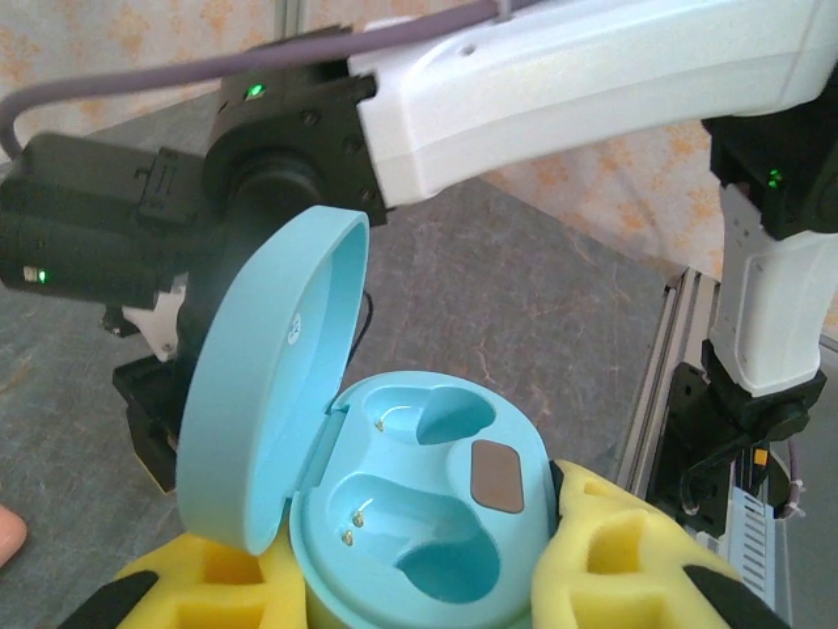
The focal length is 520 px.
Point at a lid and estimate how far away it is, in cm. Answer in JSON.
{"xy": [271, 363], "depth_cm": 5.4}
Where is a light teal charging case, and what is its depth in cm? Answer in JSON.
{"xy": [400, 544], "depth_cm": 7.4}
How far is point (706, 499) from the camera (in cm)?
46.9
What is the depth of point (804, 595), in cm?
44.4
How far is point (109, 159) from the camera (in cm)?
21.4
